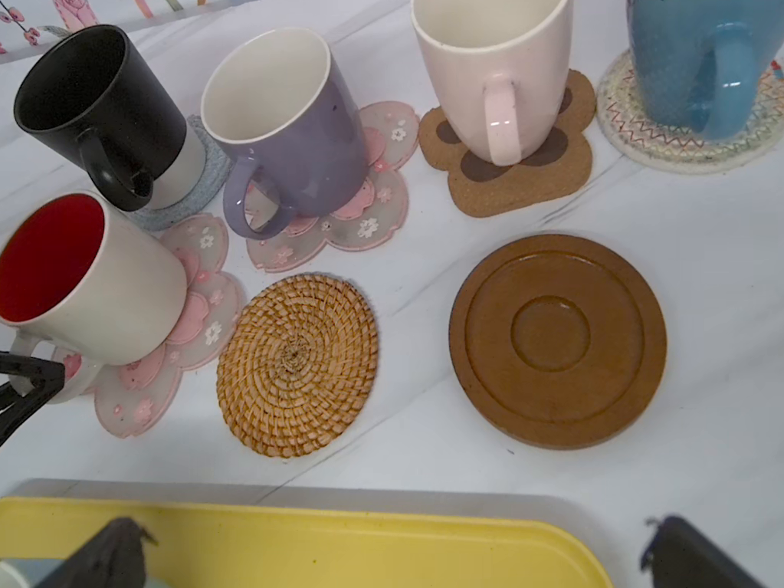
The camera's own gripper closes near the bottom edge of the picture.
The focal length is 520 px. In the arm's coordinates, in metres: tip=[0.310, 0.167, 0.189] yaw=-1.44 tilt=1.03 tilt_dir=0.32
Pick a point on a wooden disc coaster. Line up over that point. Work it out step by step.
Wooden disc coaster: pixel (558, 340)
Spot straight below the gripper: (498, 564)
Offset right in the picture ≈ 0.042 m
Offset up in the picture ≈ 0.095 m
Picture right, in the arm's axes = (cos(yaw), sin(yaw)) = (cos(-1.44), sin(-1.44)) = (0.130, -0.991)
Picture up, in the arm's axes = (-sin(yaw), cos(yaw)) = (0.991, 0.130)
Move = offset right × picture right + offset up × picture up = 0.042 × (0.130, -0.991) + 0.095 × (0.991, 0.130) = (0.100, -0.029) m
New position = tip + move = (0.310, 0.167) + (0.100, -0.029) = (0.410, 0.138) m
Distance to move = √(0.100² + (-0.029)²) = 0.104 m
Already lined up (within 0.02 m)? 0.104 ≥ 0.02, so no
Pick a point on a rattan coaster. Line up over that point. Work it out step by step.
Rattan coaster: pixel (297, 363)
Spot straight below the gripper: (498, 564)
Offset right in the picture ≈ -0.111 m
Offset up in the picture ≈ 0.101 m
Picture right, in the arm's axes = (cos(yaw), sin(yaw)) = (cos(-1.44), sin(-1.44)) = (0.130, -0.991)
Picture up, in the arm's axes = (-sin(yaw), cos(yaw)) = (0.991, 0.130)
Move = offset right × picture right + offset up × picture up = -0.111 × (0.130, -0.991) + 0.101 × (0.991, 0.130) = (0.086, 0.123) m
New position = tip + move = (0.310, 0.167) + (0.086, 0.123) = (0.396, 0.290) m
Distance to move = √(0.086² + 0.123²) = 0.150 m
Already lined up (within 0.02 m)? 0.150 ≥ 0.02, so no
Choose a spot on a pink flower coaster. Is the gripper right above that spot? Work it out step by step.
Pink flower coaster: pixel (185, 329)
Spot straight below the gripper: (498, 564)
Offset right in the picture ≈ -0.200 m
Offset up in the picture ≈ 0.134 m
Picture right, in the arm's axes = (cos(yaw), sin(yaw)) = (cos(-1.44), sin(-1.44)) = (0.130, -0.991)
Picture up, in the arm's axes = (-sin(yaw), cos(yaw)) = (0.991, 0.130)
Move = offset right × picture right + offset up × picture up = -0.200 × (0.130, -0.991) + 0.134 × (0.991, 0.130) = (0.107, 0.216) m
New position = tip + move = (0.310, 0.167) + (0.107, 0.216) = (0.417, 0.383) m
Distance to move = √(0.107² + 0.216²) = 0.241 m
Lined up (within 0.02 m)? 0.241 ≥ 0.02, so no
